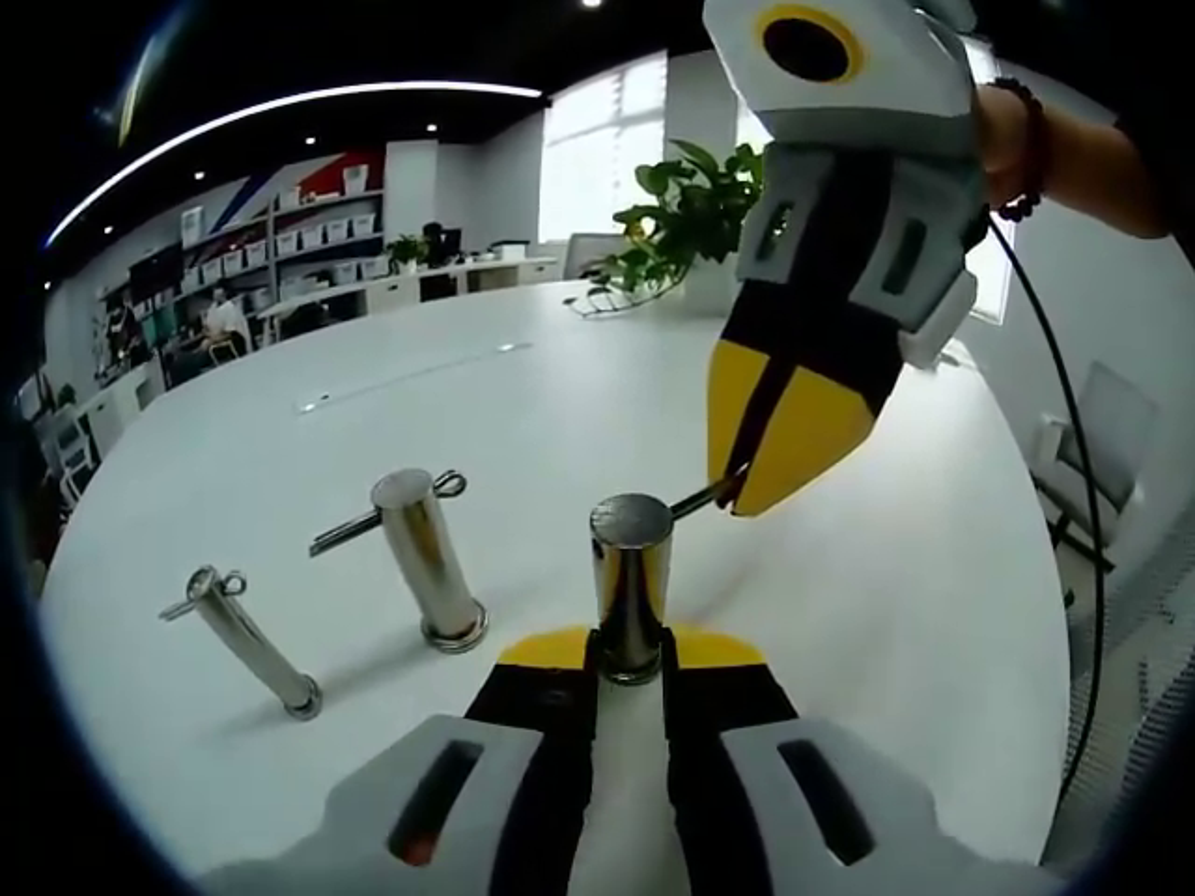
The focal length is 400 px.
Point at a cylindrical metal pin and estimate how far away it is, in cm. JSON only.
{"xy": [628, 523], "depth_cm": 9.2}
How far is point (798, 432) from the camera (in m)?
0.10
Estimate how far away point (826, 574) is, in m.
0.16
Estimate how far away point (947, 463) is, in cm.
25.6
